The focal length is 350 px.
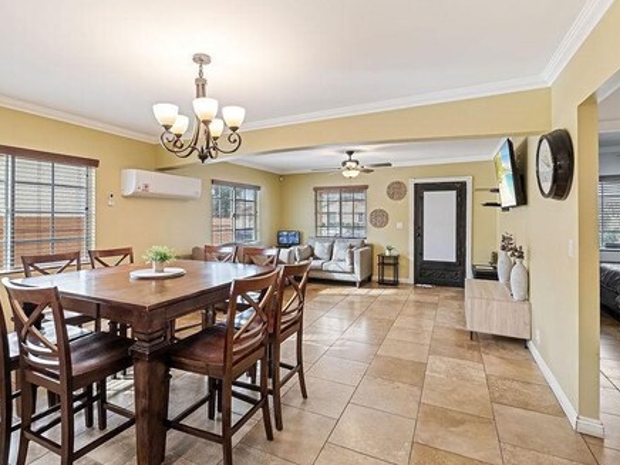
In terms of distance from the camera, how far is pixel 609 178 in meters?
6.10

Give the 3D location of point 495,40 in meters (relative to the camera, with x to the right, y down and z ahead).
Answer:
(1.18, -1.24, 2.22)

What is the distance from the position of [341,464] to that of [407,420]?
25.3 inches

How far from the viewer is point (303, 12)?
1.84 meters

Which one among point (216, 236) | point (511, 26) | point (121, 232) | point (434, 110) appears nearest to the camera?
point (511, 26)

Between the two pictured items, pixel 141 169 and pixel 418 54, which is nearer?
pixel 418 54

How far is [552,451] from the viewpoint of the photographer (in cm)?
218

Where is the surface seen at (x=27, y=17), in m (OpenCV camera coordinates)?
(-1.61, -1.22, 1.82)

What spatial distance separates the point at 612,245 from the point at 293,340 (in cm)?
579

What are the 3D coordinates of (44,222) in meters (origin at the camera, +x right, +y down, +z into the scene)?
(-2.84, -0.12, 3.59)

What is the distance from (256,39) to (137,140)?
121 inches

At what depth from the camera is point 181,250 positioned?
17.5 feet

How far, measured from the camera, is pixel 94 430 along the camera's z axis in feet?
7.35

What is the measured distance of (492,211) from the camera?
6.52 meters

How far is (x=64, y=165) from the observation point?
373 centimetres

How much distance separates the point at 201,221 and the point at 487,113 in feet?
14.4

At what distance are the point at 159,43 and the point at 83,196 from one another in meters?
2.60

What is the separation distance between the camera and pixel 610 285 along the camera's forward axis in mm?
4826

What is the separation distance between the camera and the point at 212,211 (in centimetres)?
605

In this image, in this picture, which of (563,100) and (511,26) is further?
(563,100)

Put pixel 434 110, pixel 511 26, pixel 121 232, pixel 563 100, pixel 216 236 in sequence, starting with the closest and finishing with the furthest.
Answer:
pixel 511 26 < pixel 563 100 < pixel 434 110 < pixel 121 232 < pixel 216 236

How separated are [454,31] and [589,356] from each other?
2.17 metres
